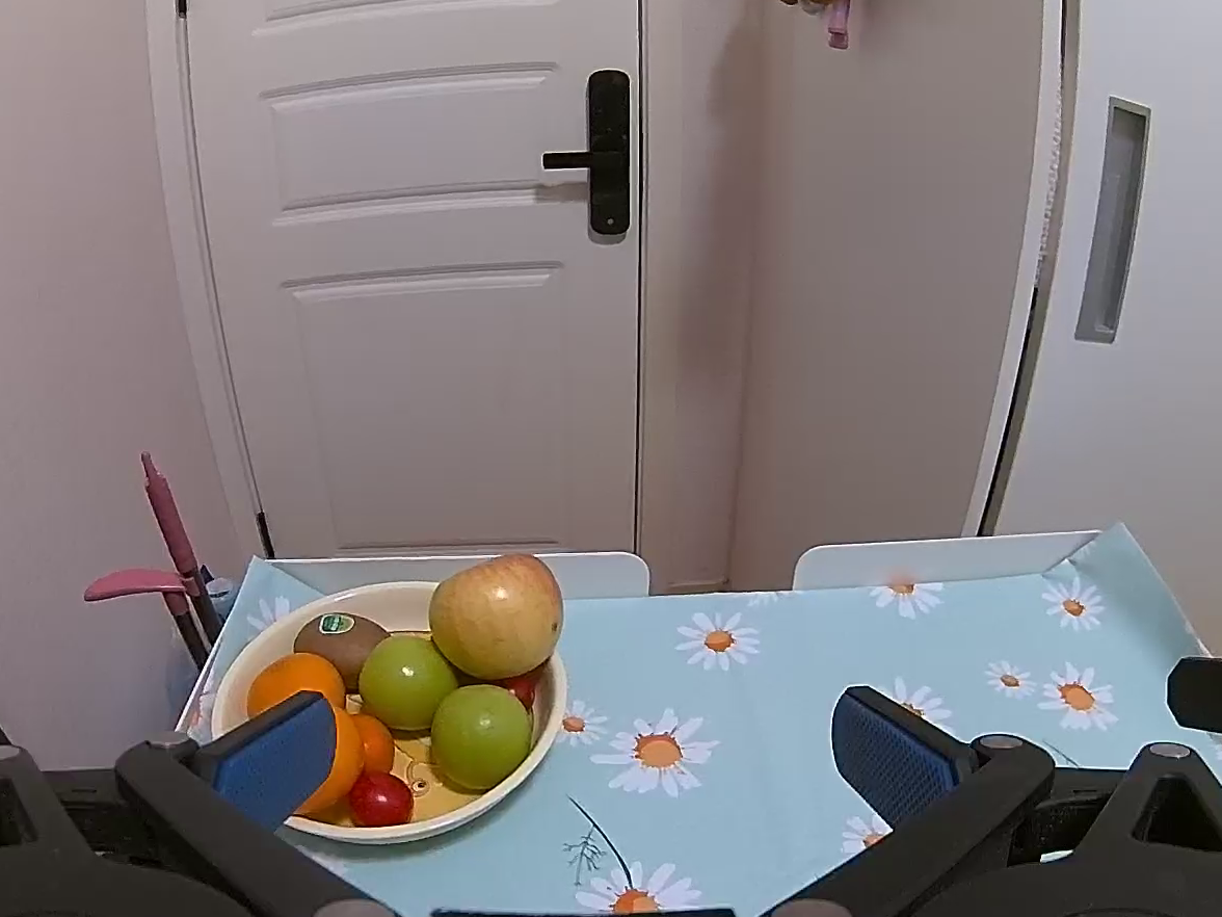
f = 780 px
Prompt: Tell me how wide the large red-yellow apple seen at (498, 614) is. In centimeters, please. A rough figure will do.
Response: 7 cm

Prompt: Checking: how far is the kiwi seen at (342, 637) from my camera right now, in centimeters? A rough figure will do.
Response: 44 cm

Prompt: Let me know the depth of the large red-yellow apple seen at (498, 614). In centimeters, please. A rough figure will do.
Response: 40 cm

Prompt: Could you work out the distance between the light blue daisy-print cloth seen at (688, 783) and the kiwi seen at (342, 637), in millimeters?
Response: 216 mm

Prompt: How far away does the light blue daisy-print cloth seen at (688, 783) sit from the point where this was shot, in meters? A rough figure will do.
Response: 0.40 m

